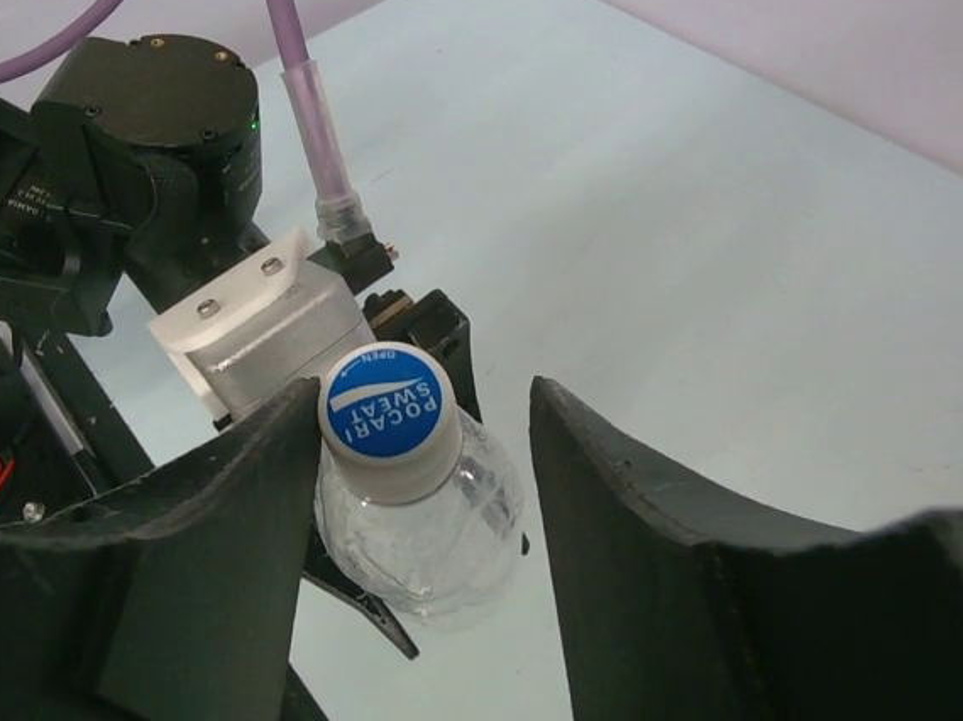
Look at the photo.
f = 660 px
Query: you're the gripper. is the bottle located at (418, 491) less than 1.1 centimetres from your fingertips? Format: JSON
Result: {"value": false}
